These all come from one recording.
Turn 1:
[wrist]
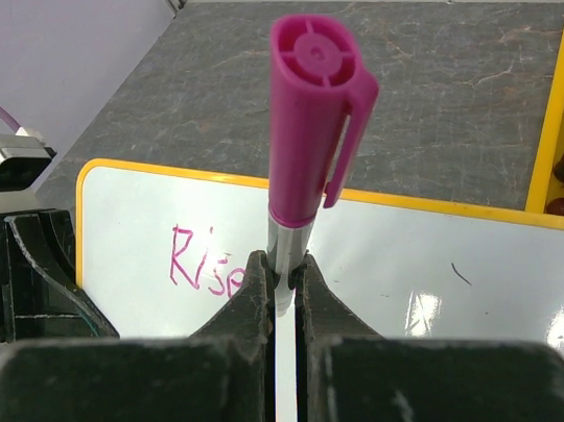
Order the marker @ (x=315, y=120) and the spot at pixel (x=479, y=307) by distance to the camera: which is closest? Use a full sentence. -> Out of the marker @ (x=315, y=120) and the spot at pixel (x=479, y=307), closest to the camera is the marker @ (x=315, y=120).
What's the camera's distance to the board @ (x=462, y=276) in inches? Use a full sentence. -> The camera depth at the board @ (x=462, y=276) is 8 in.
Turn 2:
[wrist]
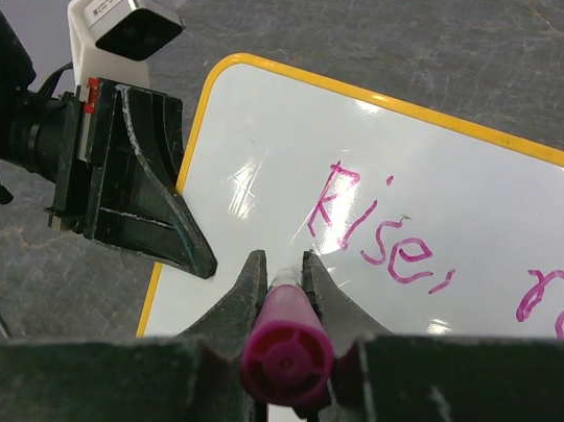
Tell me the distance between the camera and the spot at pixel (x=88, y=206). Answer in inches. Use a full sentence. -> The distance from the camera to the spot at pixel (x=88, y=206) is 10 in.
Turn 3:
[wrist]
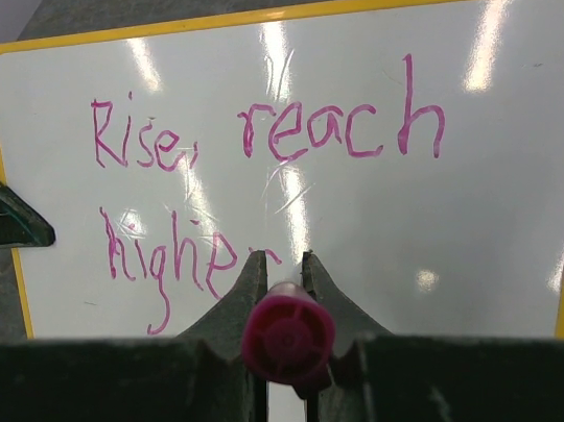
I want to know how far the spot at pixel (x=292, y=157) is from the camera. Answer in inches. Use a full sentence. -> The distance from the camera to the spot at pixel (x=292, y=157) is 8 in.
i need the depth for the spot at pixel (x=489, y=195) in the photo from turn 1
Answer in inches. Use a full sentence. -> Along the camera's viewing axis, the spot at pixel (x=489, y=195) in the photo from turn 1 is 15 in out.
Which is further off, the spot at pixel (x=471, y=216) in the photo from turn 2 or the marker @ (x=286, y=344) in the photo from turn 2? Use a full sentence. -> Between the spot at pixel (x=471, y=216) in the photo from turn 2 and the marker @ (x=286, y=344) in the photo from turn 2, the more distant from the lens is the spot at pixel (x=471, y=216) in the photo from turn 2.
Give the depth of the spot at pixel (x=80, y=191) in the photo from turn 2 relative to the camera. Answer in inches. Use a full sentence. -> The spot at pixel (x=80, y=191) in the photo from turn 2 lies at roughly 10 in from the camera.
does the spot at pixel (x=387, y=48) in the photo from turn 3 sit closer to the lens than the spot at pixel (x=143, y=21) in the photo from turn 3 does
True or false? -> true
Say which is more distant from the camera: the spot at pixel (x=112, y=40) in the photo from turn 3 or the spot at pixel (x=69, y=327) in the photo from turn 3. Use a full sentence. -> Checking the spot at pixel (x=112, y=40) in the photo from turn 3 against the spot at pixel (x=69, y=327) in the photo from turn 3, the farther from the camera turns out to be the spot at pixel (x=69, y=327) in the photo from turn 3.
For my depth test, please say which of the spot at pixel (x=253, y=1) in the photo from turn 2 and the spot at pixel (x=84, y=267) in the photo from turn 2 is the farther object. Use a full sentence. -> When the spot at pixel (x=253, y=1) in the photo from turn 2 and the spot at pixel (x=84, y=267) in the photo from turn 2 are compared by camera distance, the farther is the spot at pixel (x=253, y=1) in the photo from turn 2.
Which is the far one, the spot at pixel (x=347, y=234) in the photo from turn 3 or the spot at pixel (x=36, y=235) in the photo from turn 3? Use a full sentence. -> Of the spot at pixel (x=347, y=234) in the photo from turn 3 and the spot at pixel (x=36, y=235) in the photo from turn 3, the more distant from the viewpoint is the spot at pixel (x=36, y=235) in the photo from turn 3.
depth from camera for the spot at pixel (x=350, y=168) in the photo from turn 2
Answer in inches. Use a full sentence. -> From the lens, the spot at pixel (x=350, y=168) in the photo from turn 2 is about 8 in away.
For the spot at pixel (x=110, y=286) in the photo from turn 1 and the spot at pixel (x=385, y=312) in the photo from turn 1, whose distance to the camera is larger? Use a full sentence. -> Of the two, the spot at pixel (x=110, y=286) in the photo from turn 1 and the spot at pixel (x=385, y=312) in the photo from turn 1, the farther is the spot at pixel (x=110, y=286) in the photo from turn 1.
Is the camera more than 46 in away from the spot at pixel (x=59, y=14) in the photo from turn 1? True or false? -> false
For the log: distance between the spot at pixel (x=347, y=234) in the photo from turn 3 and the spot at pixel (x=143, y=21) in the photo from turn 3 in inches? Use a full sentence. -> The distance separating the spot at pixel (x=347, y=234) in the photo from turn 3 and the spot at pixel (x=143, y=21) in the photo from turn 3 is roughly 20 in.
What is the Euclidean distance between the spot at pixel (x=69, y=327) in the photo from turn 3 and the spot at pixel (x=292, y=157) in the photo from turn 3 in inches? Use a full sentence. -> The distance from the spot at pixel (x=69, y=327) in the photo from turn 3 to the spot at pixel (x=292, y=157) in the photo from turn 3 is 9 in.
